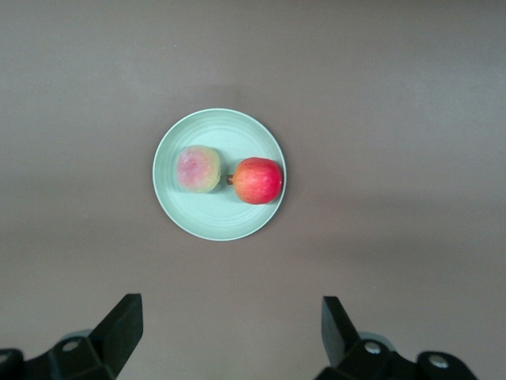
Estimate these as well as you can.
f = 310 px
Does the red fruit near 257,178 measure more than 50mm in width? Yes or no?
yes
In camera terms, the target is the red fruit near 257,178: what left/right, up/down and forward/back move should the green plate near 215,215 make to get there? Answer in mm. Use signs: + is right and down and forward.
(74, -63, -86)
